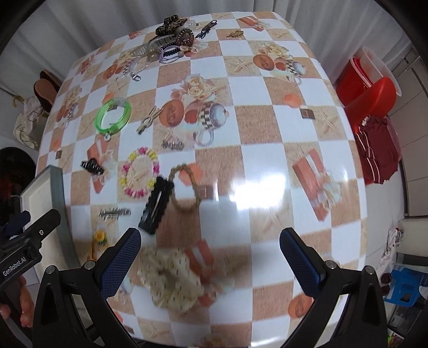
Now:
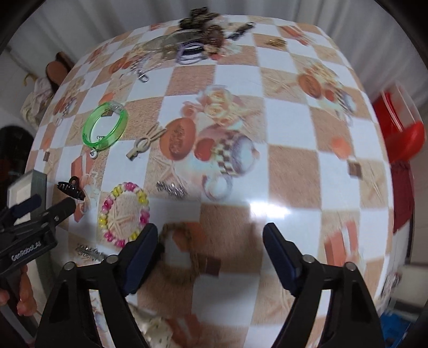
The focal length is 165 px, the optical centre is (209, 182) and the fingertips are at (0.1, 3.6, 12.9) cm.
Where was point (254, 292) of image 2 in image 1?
[246, 210]
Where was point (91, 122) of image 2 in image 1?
[101, 115]
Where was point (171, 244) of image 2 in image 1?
[178, 182]
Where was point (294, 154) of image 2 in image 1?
[254, 109]
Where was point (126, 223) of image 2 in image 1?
[143, 177]
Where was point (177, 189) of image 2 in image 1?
[177, 144]
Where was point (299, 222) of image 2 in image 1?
[266, 151]
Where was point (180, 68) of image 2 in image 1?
[164, 67]
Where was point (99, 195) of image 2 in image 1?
[116, 165]
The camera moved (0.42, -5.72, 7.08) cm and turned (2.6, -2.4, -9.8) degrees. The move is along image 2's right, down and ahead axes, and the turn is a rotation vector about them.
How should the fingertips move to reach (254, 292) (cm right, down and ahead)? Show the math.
Same point in image 1: (246, 210)
Lens distortion: too large to triangulate
Depth: about 13.3 cm
Right of the camera: about 4.5 cm
Down from the camera: about 10.9 cm
From the fingertips = (right, down, depth) - fingertips = (4.5, 10.9, 13.3) - (0.1, 3.6, 12.9) = (4.4, 7.3, 0.4) cm
Between the fingers? no
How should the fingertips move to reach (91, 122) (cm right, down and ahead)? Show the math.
Same point in image 1: (101, 115)
Lens distortion: too large to triangulate
Depth: about 19.3 cm
Right of the camera: about -18.1 cm
Down from the camera: about -9.3 cm
From the fingertips = (right, down, depth) - fingertips = (-18.1, -9.3, 19.3) - (0.1, 3.6, 12.9) = (-18.2, -12.9, 6.4) cm
Between the fingers? no
